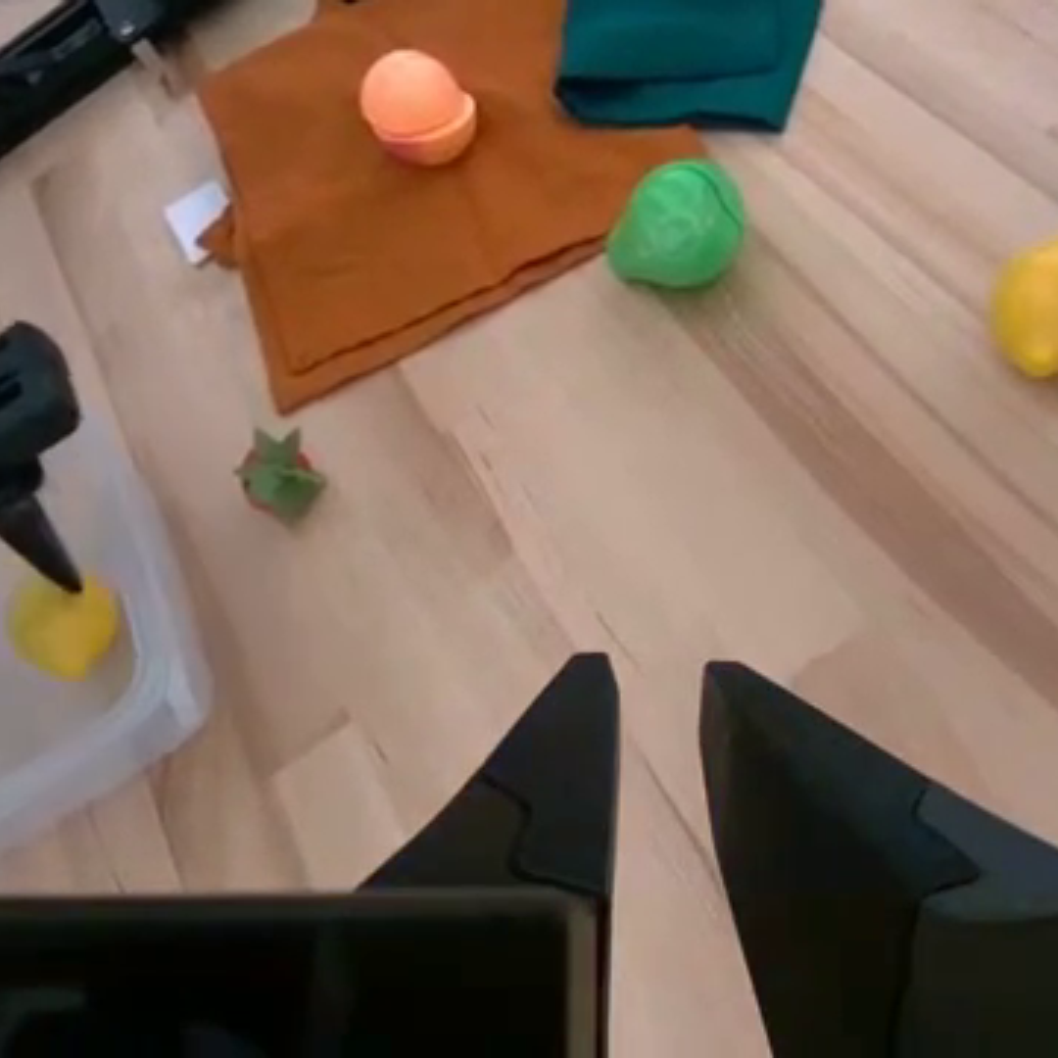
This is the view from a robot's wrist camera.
Looking at the strawberry and the orange-brown cloth, the camera sits closer to the strawberry.
Between the orange fruit at [412, 101] and the green fruit at [677, 224], the one lying at greater depth is the orange fruit.
The physical width of the green fruit at [677, 224] comes out to 5.3 cm.
To fit around the strawberry, the fingers should spread 3.6 cm.
For the orange fruit at [412, 101], the width is 5.9 cm.
